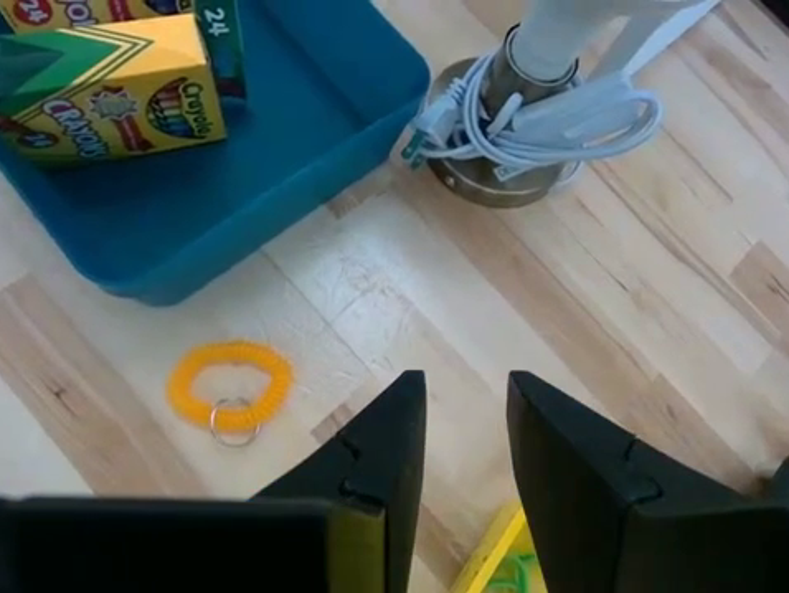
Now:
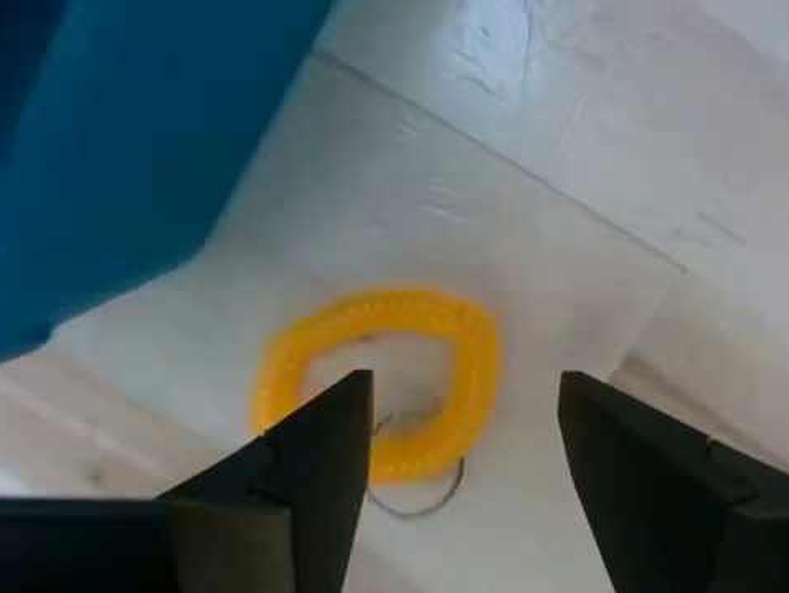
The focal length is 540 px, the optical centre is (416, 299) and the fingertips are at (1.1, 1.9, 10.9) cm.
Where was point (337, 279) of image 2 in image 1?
[233, 335]
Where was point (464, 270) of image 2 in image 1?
[289, 349]
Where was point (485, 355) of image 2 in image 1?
[284, 385]
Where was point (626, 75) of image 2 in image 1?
[372, 301]
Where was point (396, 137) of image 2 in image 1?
[281, 293]
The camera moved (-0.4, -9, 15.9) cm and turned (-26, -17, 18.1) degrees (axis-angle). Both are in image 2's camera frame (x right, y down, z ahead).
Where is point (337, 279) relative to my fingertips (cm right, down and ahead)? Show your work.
Match in image 1: (233, 335)
Lens distortion: small
With the camera's turn undone = (233, 335) rotated by (26, 17, -18.1) degrees = (375, 118)
Parallax in y = 118 − 279 = -161 px
Pixels from centre = 118 − 299 = -181 px
Depth = (focal length × move down − pixels from centre × move ahead) / parallax = (540 × (-9) − (-181) × 15.9) / (-161) = (-4860 − (-2877.9)) / (-161) = -1982.1 / (-161) = 12.3 cm
Right of the camera = (x − centre x) × depth / focal length = (337 − 416) × 12.3 / 540 = -1.8 cm
Down from the camera = (y − centre y) × depth / focal length = (279 − 299) × 12.3 / 540 = -0.5 cm
From the fingertips = (right, down, depth) − fingertips = (-1.8, -0.5, 12.3) − (1.1, 1.9, 10.9) = (-2.9, -2.4, 1.4) cm
Between the fingers? no
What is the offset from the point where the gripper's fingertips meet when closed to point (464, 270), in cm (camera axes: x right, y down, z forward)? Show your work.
Match in image 1: (289, 349)
Lens distortion: small
With the camera's turn undone = (289, 349) rotated by (26, 17, -18.1) degrees = (431, 112)
Parallax in y = 112 − 270 = -158 px
Pixels from centre = 112 − 299 = -187 px
Depth = (focal length × move down − pixels from centre × move ahead) / parallax = (540 × (-9) − (-187) × 15.9) / (-158) = (-4860 − (-2973.3)) / (-158) = -1886.7 / (-158) = 11.9 cm
Right of the camera = (x − centre x) × depth / focal length = (464 − 416) × 11.9 / 540 = 1.1 cm
Down from the camera = (y − centre y) × depth / focal length = (270 − 299) × 11.9 / 540 = -0.6 cm
From the fingertips = (right, down, depth) − fingertips = (1.1, -0.6, 11.9) − (1.1, 1.9, 10.9) = (0.0, -2.5, 1.0) cm
Between the fingers? no
